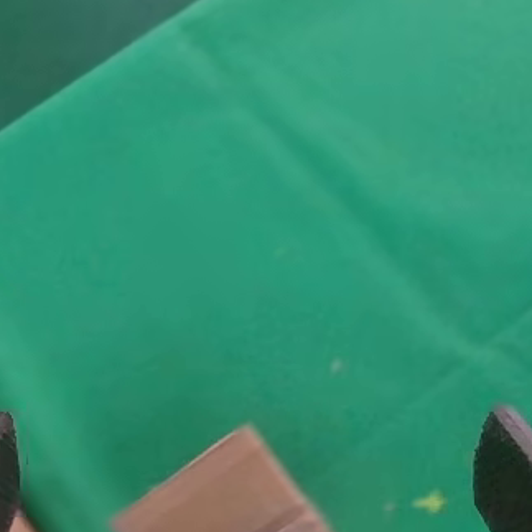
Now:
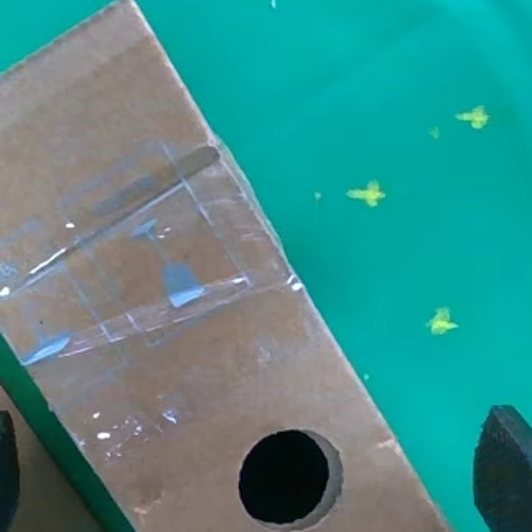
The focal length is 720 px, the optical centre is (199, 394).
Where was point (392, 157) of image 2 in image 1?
[445, 471]
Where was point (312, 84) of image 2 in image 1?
[373, 422]
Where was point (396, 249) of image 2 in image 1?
out of view
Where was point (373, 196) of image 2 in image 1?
[434, 504]
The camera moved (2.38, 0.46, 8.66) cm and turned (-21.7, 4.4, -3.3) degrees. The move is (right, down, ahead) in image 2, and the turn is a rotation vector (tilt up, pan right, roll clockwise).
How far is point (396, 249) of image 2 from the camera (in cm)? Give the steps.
Match in image 1: out of view, so can't triangulate
Depth ≈ 37.4 cm
